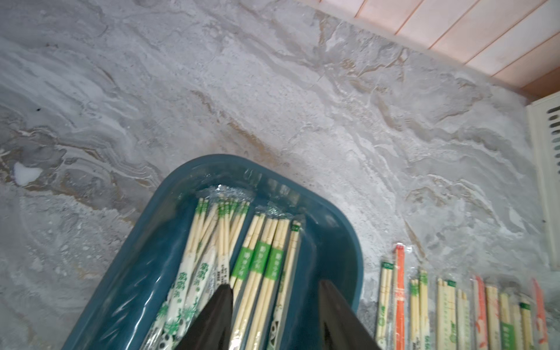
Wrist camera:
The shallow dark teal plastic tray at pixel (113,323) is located 5.9 inches from the end effector's fingertips.
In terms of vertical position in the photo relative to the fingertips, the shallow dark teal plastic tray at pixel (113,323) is further down.
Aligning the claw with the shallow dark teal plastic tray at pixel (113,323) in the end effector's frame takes 5.0 inches to the left and 3.0 inches down.
